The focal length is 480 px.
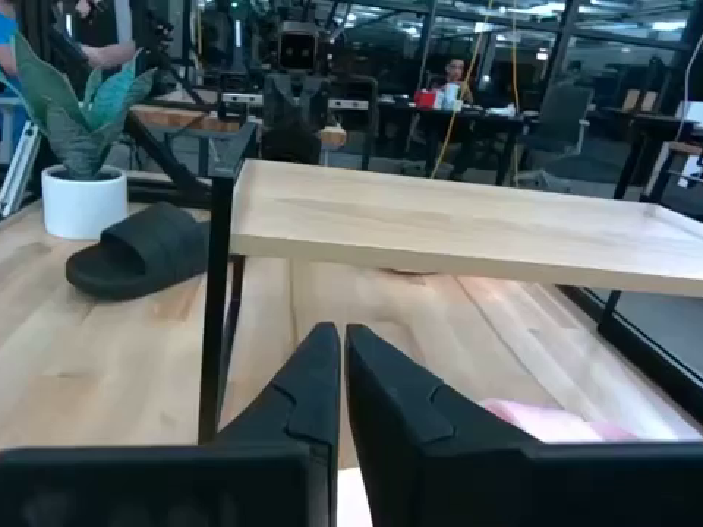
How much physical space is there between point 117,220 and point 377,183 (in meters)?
0.360

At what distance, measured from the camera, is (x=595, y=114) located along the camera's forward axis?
4.175 metres

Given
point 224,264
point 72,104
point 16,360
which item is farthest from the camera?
point 72,104

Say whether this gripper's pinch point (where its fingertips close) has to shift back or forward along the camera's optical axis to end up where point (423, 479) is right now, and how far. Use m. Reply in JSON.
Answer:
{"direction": "back", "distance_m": 0.050}

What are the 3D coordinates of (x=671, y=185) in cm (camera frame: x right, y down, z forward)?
(218.2, -53.8, 349.4)

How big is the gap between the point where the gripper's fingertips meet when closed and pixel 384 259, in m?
0.153

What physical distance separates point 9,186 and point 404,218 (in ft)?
1.862

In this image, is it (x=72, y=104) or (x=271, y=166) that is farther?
(x=72, y=104)

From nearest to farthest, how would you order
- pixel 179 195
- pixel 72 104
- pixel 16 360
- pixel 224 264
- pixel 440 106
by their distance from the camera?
pixel 224 264 → pixel 16 360 → pixel 72 104 → pixel 179 195 → pixel 440 106

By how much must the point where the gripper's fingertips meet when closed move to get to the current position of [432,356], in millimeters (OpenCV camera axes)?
(73, 66, 336)

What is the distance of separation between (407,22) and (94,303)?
4337 mm

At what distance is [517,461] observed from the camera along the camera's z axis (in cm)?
4.0

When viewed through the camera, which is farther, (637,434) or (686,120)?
(686,120)

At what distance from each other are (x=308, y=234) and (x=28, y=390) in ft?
0.760

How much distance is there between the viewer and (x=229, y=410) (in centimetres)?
33.0

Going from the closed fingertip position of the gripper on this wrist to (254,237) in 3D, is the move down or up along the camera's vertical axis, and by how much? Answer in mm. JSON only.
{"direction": "up", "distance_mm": 32}

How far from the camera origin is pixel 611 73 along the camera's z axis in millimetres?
4063

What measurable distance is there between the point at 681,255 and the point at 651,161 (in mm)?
4094

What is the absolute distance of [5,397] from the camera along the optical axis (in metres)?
0.301

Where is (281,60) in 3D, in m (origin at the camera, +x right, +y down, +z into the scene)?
(-0.081, -0.233, 0.544)

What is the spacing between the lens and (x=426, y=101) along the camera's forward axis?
4183mm

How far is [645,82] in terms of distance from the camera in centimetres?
387.8

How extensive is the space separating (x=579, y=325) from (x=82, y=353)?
0.501 m

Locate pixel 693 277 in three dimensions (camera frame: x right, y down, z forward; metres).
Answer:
(0.192, 0.008, 0.289)

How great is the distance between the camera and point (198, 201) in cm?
72.5

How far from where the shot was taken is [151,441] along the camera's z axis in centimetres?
29.4

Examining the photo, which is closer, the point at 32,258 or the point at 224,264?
the point at 224,264
